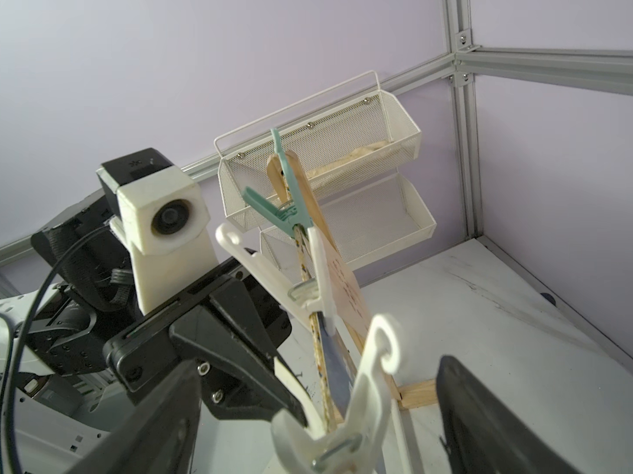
The gap between the jaw tips and the teal clothespin at (298, 213) is about 0.097 m.
